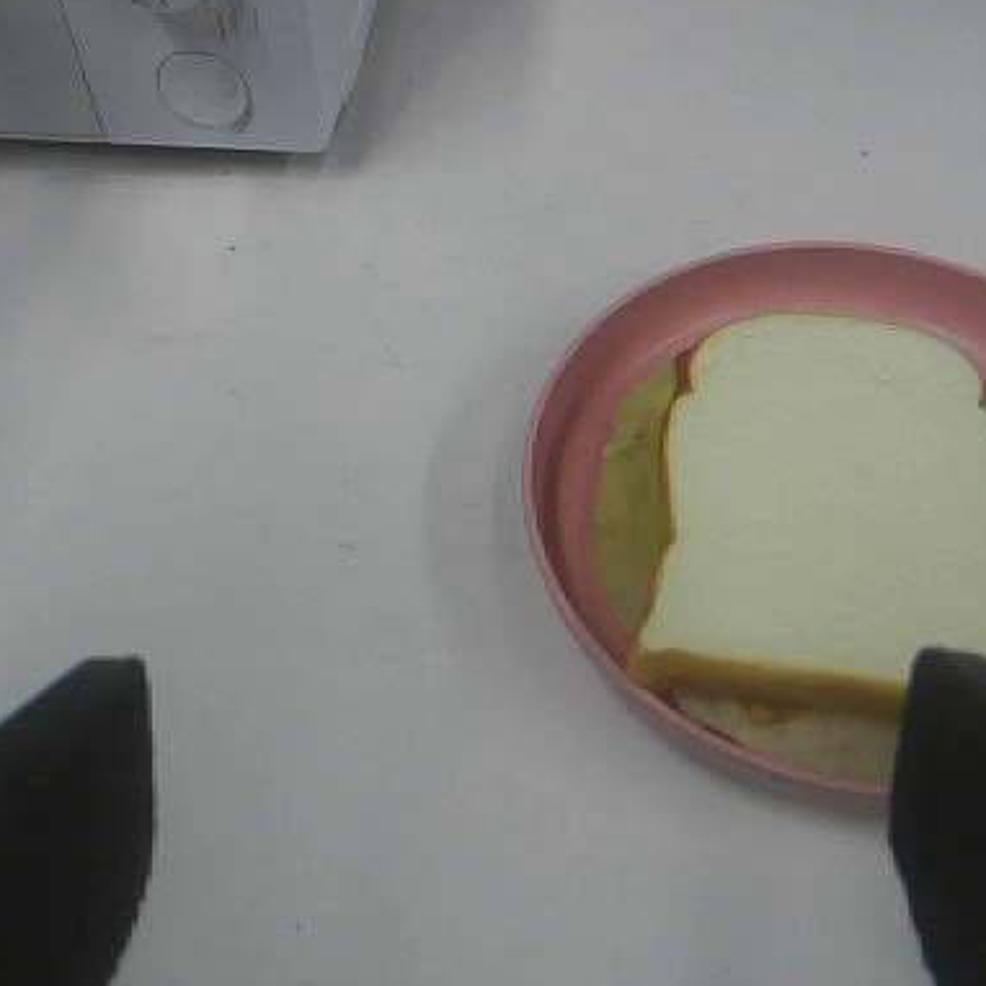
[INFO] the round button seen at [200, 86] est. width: 0.035 m.
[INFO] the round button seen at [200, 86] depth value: 0.502 m.
